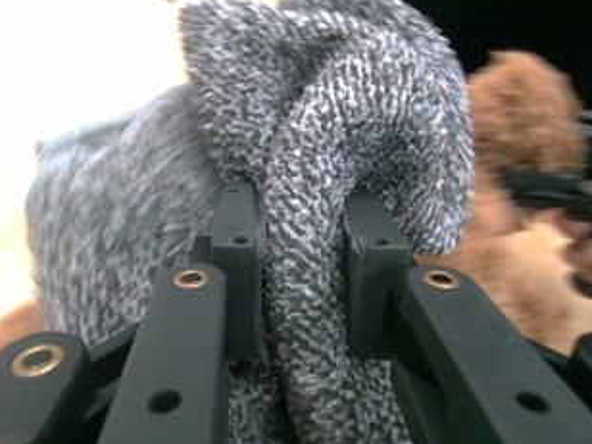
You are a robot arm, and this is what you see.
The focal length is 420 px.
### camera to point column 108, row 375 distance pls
about 6.8 cm

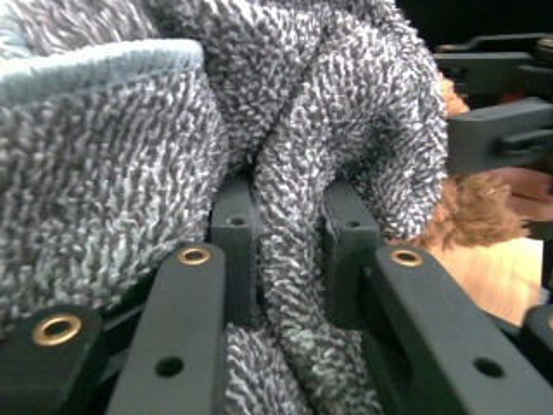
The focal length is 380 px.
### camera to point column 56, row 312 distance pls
about 6.1 cm

